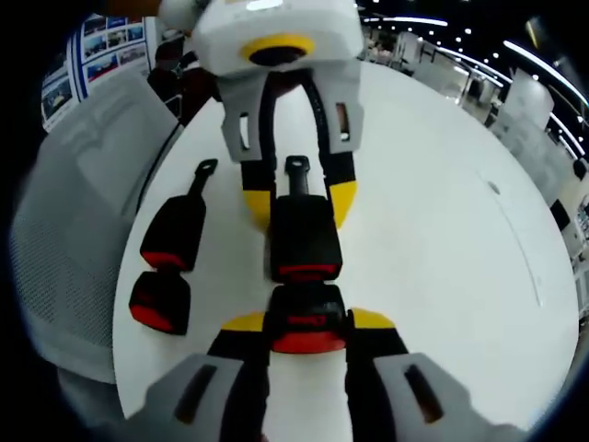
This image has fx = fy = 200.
Between the spot at pixel x=382, y=123 and the spot at pixel x=346, y=164, the one that lies farther from the camera is the spot at pixel x=382, y=123.
The estimated depth of the spot at pixel x=433, y=273 from the camera is 15.3 centimeters.
The camera sees the spot at pixel x=280, y=280 at a depth of 13.6 centimeters.
The range from the camera to the spot at pixel x=303, y=385 is 10.3 centimeters.
When the spot at pixel x=380, y=183 and the spot at pixel x=409, y=283 are compared by camera distance, the farther is the spot at pixel x=380, y=183.
The distance from the spot at pixel x=409, y=283 to the spot at pixel x=303, y=385 is 12.2 centimeters.
